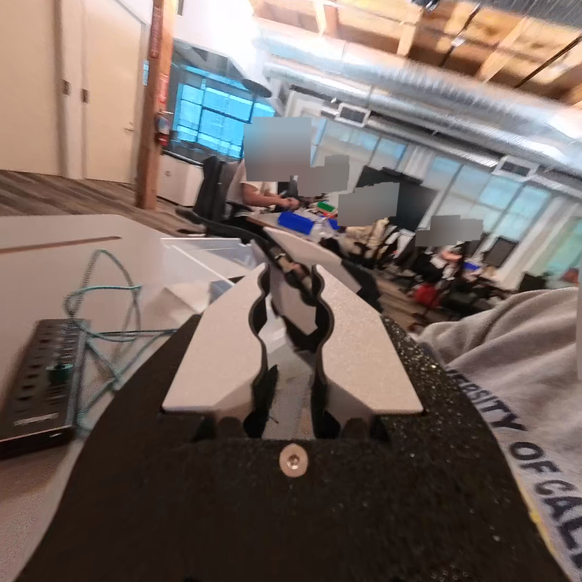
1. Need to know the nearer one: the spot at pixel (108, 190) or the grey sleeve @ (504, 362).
grey sleeve @ (504, 362)
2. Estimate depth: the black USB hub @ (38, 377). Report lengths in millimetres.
240
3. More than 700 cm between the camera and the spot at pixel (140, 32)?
nope
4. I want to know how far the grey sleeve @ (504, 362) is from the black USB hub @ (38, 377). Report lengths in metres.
0.480
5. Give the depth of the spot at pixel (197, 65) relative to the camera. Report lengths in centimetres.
461.7
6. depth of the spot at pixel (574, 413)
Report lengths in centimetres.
19.4
